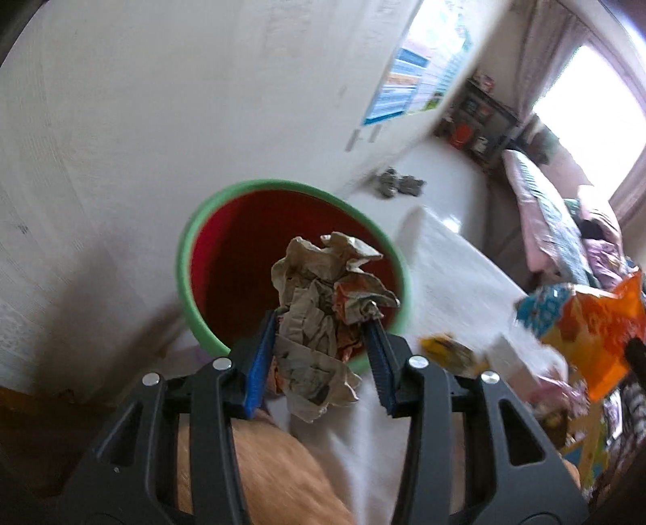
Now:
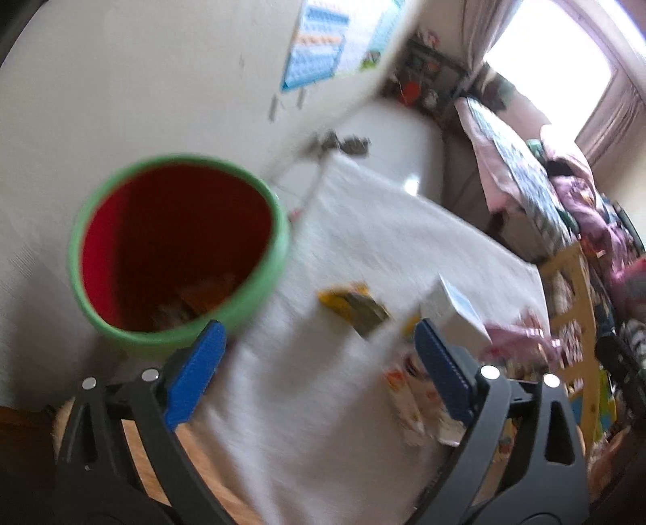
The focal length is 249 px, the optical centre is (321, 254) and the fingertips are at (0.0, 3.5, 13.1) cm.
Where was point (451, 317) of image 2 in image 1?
[520, 369]
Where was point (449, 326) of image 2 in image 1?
[516, 375]
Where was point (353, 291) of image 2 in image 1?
[448, 339]
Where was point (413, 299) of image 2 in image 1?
[481, 349]
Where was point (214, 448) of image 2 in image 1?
[332, 468]
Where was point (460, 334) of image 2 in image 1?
[523, 381]
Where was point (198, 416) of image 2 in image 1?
[319, 441]
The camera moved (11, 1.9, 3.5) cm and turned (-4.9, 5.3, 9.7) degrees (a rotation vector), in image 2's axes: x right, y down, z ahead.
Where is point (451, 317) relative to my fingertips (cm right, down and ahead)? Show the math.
Same point in image 1: (520, 369)
Lens distortion: too large to triangulate
Depth by eye ≈ 17.3 cm
Right of the camera ≈ 10.3 cm
Down from the camera ≈ 5.0 cm
From the fingertips = (right, down, depth) − fingertips = (10.3, 5.0, 17.3) − (0.0, 3.5, 13.1) = (10.3, 1.5, 4.2) cm
Between the fingers? no
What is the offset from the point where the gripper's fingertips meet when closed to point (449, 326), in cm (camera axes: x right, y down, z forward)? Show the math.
Same point in image 1: (516, 375)
Lens distortion: too large to triangulate
Depth by eye ≈ 17.4 cm
Right of the camera ≈ 10.2 cm
Down from the camera ≈ 5.7 cm
From the fingertips = (right, down, depth) − fingertips = (10.2, 5.7, 17.4) − (0.0, 3.5, 13.1) = (10.2, 2.2, 4.3) cm
Between the fingers? no
